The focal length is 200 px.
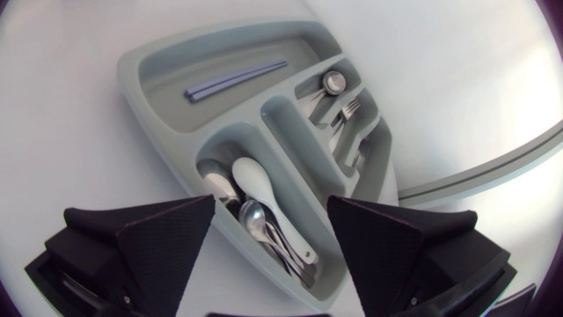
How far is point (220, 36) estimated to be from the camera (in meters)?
0.166

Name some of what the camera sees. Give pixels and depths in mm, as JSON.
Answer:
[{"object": "white spoon", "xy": [255, 187], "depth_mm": 157}, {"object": "tray", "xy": [142, 97], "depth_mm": 108}]

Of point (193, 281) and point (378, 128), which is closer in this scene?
point (193, 281)

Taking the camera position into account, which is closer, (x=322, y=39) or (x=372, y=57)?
(x=322, y=39)

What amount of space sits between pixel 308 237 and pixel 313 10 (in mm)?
619

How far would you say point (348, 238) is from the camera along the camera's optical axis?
0.079 meters

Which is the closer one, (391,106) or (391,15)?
(391,15)

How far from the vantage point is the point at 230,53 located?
8.35 inches

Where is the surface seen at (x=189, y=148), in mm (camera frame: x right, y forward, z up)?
(-54, 120, 0)

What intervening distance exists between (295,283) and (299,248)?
4.3cm

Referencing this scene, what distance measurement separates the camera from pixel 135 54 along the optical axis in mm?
108

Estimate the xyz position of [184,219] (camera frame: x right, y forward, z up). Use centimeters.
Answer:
(-3.5, 6.9, -2.8)

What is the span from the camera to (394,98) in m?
0.545

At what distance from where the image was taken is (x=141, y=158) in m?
0.125

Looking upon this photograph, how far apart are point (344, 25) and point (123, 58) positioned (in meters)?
0.593

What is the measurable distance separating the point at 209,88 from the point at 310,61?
0.231m

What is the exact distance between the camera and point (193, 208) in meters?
0.078

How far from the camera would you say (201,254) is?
13.0cm
